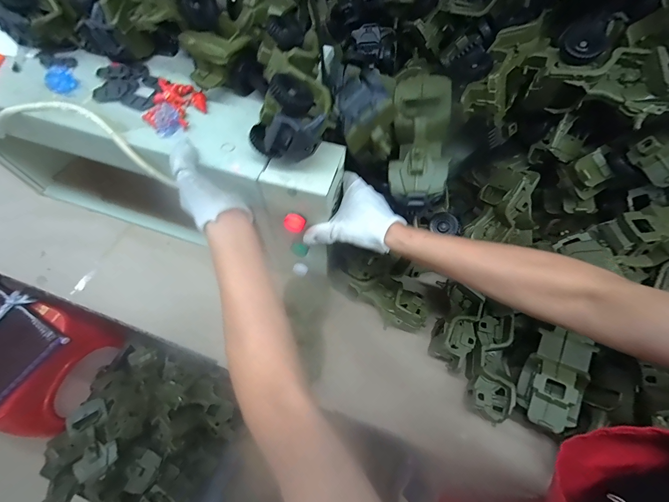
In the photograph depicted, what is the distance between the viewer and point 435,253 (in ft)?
1.162

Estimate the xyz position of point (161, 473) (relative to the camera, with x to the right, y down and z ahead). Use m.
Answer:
(-0.403, 0.519, 0.701)

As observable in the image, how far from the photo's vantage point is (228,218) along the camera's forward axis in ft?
1.154

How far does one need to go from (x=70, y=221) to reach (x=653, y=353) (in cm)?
92.2

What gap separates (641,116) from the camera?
1.176ft

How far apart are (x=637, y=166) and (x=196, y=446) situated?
1.044 metres

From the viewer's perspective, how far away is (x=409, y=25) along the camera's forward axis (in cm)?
51.7

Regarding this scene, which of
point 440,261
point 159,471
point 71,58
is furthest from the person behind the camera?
point 159,471

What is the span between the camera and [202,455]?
76.1 centimetres

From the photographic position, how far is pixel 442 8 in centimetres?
47.3

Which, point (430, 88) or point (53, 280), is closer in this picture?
point (430, 88)

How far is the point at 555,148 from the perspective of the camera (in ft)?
1.433

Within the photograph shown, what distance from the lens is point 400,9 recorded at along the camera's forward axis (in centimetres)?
51.0

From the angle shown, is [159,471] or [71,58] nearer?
[71,58]

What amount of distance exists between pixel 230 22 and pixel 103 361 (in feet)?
4.170

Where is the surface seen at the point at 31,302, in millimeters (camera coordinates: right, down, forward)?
(-786, 133, 779)

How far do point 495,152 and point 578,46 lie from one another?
0.179 m

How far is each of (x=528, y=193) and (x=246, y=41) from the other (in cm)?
46.8

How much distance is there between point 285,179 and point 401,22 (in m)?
0.401

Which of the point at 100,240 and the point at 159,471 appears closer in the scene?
the point at 100,240

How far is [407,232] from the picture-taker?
1.206 ft

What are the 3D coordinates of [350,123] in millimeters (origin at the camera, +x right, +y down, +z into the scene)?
(20, -154, 363)

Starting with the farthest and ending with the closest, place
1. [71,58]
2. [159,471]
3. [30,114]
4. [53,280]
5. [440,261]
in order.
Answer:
[159,471] > [53,280] > [71,58] > [30,114] > [440,261]
